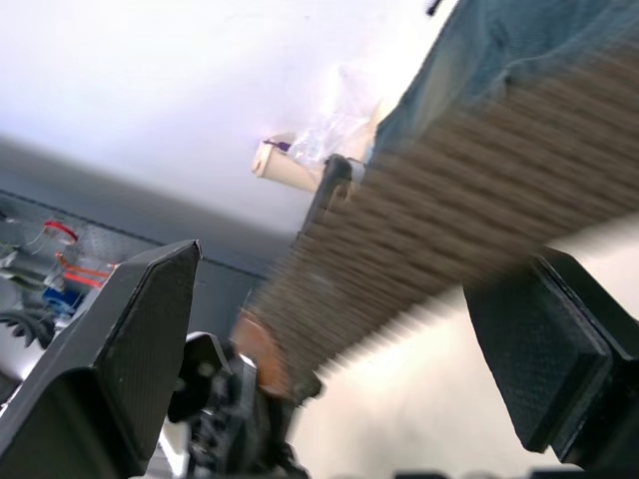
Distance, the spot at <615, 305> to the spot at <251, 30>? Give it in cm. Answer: 73.0 cm
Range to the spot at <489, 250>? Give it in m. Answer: 0.074 m
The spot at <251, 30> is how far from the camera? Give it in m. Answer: 0.672 m
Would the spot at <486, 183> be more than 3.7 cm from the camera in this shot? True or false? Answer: True
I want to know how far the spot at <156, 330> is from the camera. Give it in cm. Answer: 7.3 cm
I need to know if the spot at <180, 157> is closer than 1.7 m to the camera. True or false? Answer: True
